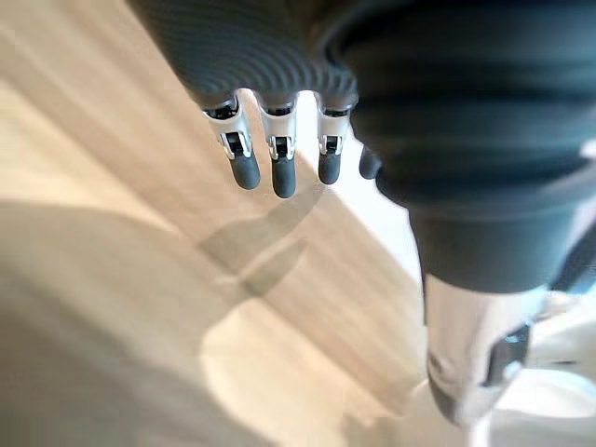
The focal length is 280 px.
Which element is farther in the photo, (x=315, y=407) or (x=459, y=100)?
(x=315, y=407)

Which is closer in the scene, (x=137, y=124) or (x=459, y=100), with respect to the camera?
(x=459, y=100)

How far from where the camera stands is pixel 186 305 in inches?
4.71

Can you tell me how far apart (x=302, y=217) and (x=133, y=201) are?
0.071m

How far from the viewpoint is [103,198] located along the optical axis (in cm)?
10.8

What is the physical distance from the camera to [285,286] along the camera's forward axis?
0.135m

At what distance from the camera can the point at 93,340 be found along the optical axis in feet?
0.348

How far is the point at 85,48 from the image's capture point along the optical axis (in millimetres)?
103

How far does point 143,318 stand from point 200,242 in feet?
0.122

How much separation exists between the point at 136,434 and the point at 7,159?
0.110 metres

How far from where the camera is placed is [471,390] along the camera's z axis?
84mm

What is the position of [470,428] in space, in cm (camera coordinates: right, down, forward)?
(7.3, 8.8, 12.6)

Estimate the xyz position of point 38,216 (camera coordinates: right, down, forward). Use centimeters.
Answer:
(-9.6, -0.5, 10.1)

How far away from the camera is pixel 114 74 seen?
0.106 meters

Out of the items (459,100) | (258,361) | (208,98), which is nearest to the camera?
(459,100)

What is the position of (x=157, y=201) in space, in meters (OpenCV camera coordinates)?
(-0.061, -0.012, 0.115)

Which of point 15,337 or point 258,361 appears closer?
point 15,337

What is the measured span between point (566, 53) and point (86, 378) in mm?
152

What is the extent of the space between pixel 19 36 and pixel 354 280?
16.6 centimetres

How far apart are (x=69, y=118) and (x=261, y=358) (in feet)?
0.403

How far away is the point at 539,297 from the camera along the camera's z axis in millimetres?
63

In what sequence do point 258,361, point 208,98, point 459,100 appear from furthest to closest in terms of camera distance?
1. point 258,361
2. point 208,98
3. point 459,100

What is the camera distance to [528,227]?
0.047 meters
